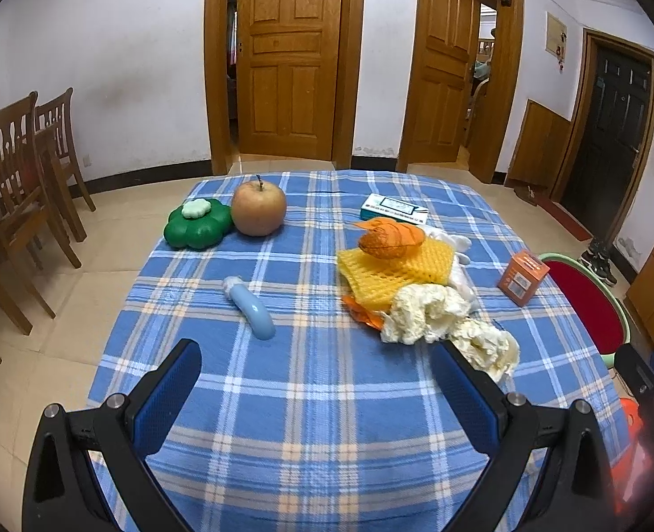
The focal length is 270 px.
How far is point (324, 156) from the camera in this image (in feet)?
6.624

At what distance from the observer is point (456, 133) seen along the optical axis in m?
2.187

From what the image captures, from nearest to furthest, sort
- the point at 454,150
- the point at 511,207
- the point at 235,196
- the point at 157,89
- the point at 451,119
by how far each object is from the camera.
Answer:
the point at 235,196
the point at 157,89
the point at 511,207
the point at 451,119
the point at 454,150

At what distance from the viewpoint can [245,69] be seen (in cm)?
163.7

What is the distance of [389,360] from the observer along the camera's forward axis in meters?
0.211

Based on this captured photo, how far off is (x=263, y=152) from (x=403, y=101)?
3.886ft

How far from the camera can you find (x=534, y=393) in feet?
0.588

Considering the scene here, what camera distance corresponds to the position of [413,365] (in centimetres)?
20.8

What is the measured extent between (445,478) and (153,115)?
2.121 meters

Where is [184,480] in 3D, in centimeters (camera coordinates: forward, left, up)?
(12.0, 9.2, -14.2)

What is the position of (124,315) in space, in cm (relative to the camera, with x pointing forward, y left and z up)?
(21.5, 20.1, -5.0)

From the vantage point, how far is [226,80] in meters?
1.501

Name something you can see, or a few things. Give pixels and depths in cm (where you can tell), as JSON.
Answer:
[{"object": "green flower-shaped box", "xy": [197, 224], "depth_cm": 29.7}, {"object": "blue plaid tablecloth", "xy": [322, 391], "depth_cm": 18.8}, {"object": "pale blue tube", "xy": [253, 308], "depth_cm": 21.8}, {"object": "orange net ball", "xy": [389, 239]}, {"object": "apple", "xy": [259, 208], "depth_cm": 29.4}]

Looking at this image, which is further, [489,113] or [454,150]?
[454,150]

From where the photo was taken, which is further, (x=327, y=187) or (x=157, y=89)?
(x=157, y=89)

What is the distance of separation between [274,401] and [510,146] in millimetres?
2654

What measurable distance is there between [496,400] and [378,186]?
426 millimetres

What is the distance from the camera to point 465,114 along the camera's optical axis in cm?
208.1
